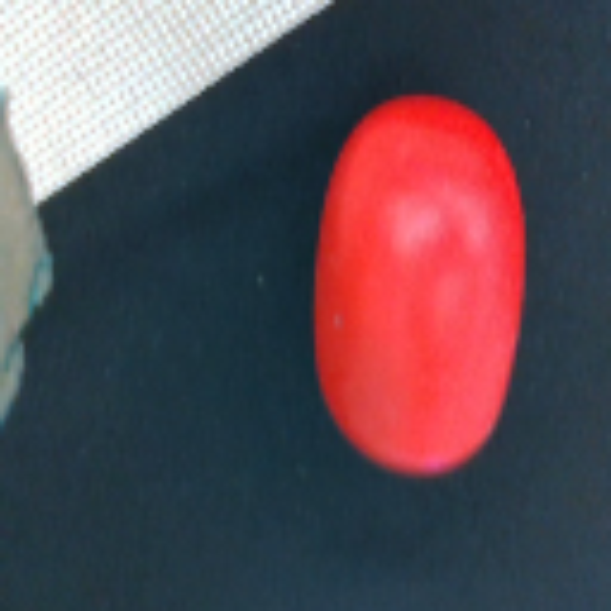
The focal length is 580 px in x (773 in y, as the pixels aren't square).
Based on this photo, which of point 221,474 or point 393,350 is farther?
point 221,474

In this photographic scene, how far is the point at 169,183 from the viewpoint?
15.0 centimetres

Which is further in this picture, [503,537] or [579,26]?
[503,537]

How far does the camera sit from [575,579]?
0.200 m

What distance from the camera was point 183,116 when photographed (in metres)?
0.145

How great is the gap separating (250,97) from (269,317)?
0.150 ft

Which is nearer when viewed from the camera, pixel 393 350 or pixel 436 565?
pixel 393 350

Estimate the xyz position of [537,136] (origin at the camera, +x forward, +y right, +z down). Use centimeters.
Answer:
(14.5, 5.8, -3.3)

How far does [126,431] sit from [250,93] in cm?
8.7

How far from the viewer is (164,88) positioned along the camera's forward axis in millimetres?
143

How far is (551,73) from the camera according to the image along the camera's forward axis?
5.52 inches

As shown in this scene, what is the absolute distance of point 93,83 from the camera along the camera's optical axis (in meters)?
0.141

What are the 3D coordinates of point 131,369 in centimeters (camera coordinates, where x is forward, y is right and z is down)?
(17.0, -5.1, 1.3)

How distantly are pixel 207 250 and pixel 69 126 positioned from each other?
0.041m

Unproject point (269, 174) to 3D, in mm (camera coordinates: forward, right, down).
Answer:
(149, -9, -26)

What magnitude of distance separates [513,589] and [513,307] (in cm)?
10.6

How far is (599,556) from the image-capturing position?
7.72 inches

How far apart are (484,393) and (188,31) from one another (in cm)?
9.3

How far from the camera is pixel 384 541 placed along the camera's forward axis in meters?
0.194

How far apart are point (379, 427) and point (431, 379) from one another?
1.5 cm

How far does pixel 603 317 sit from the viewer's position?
16.4cm
